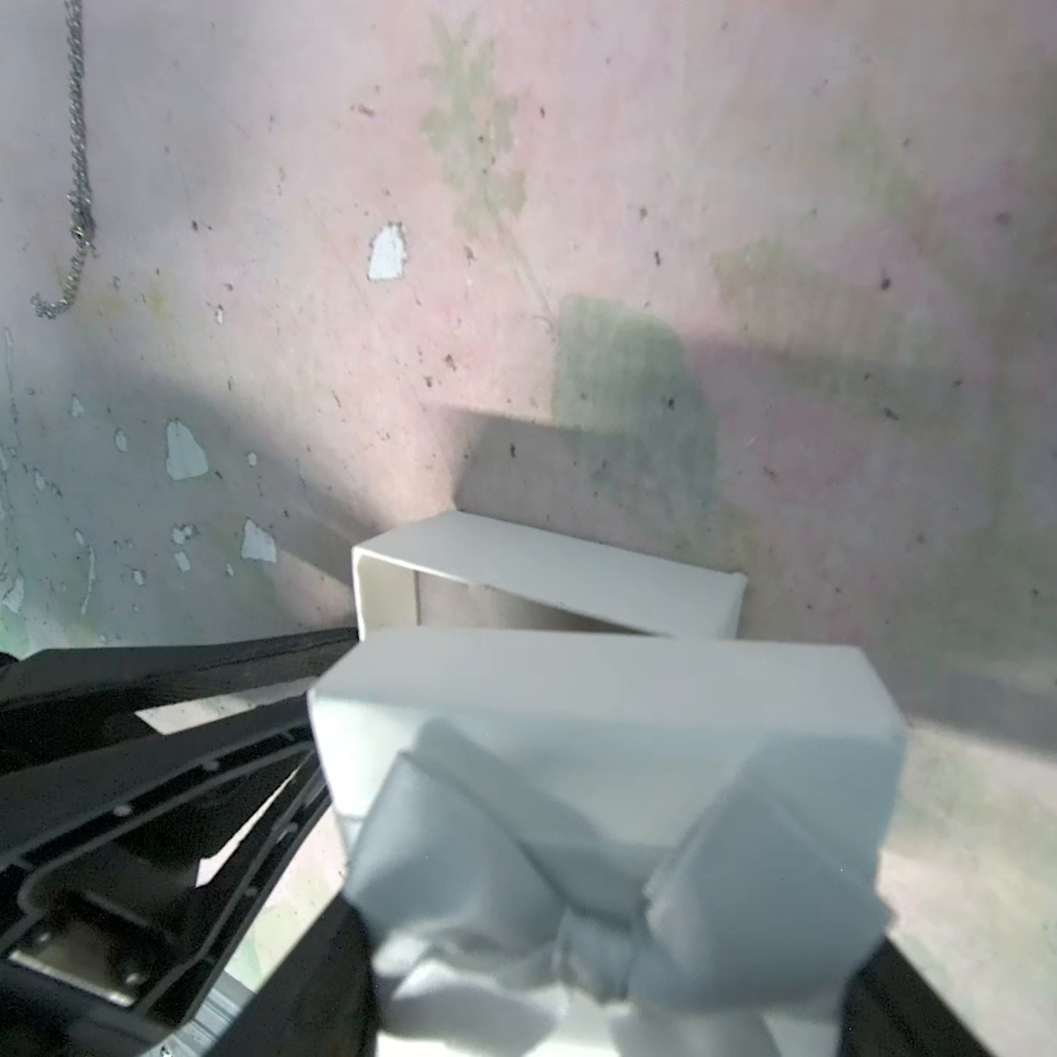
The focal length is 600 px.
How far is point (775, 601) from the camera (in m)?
0.117
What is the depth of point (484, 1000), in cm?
6.9
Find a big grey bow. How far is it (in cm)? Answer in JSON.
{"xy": [758, 922], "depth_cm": 6.1}
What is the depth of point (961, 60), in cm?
8.3
